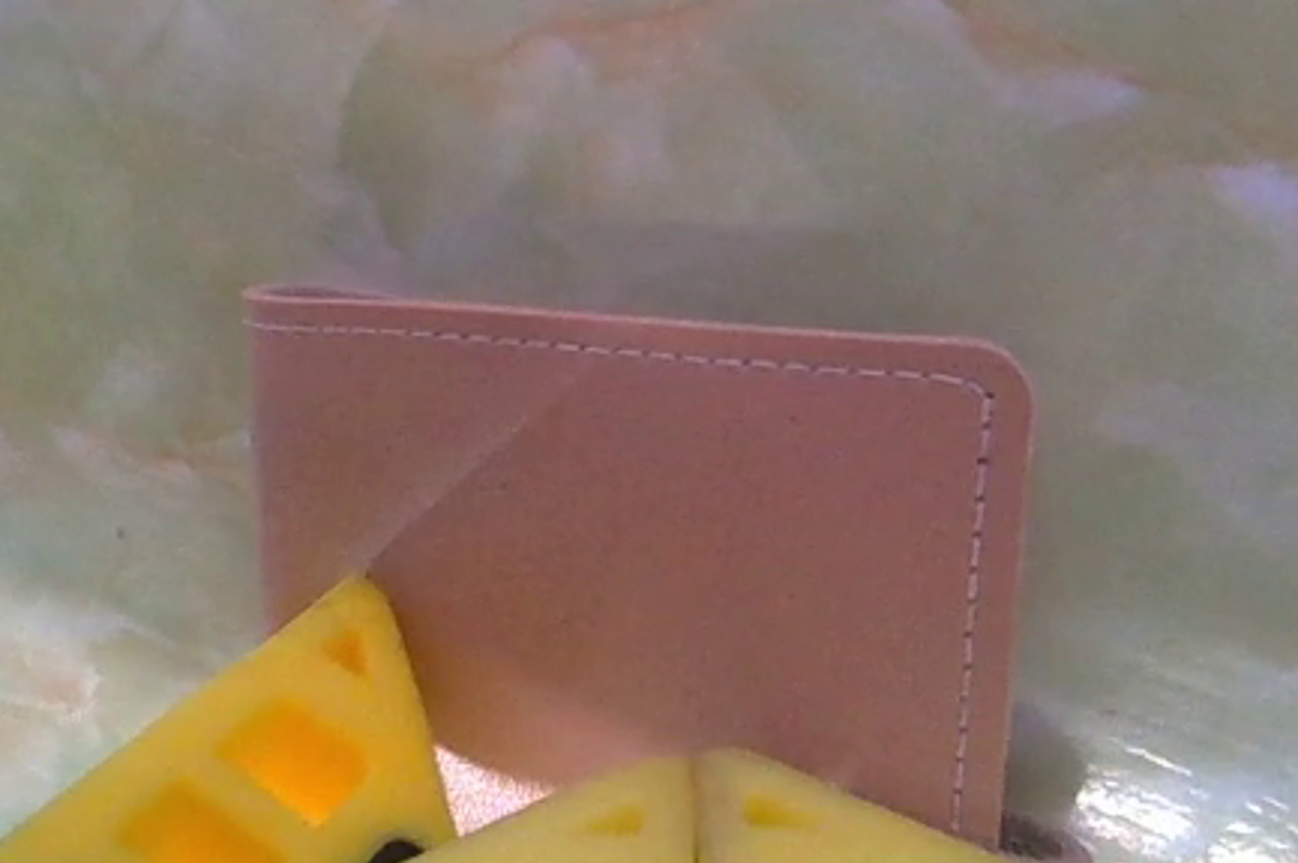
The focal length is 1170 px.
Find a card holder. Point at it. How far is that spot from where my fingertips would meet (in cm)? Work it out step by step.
Where the fingertips would meet: pixel (692, 809), depth ≈ 9.3 cm
Card holder: pixel (651, 537), depth ≈ 11.1 cm
Forward = object depth - fingertip depth = 11.1 - 9.3 = 1.8 cm
Right of the fingertips ≈ -0.4 cm
Down from the fingertips ≈ -1.9 cm
Straight-line distance = √(forward² + right² + down²) = √(1.8² + (-0.4)² + (-1.9)²) = 2.6 cm
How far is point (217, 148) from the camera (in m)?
0.126
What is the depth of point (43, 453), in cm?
14.1
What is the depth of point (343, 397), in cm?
11.8
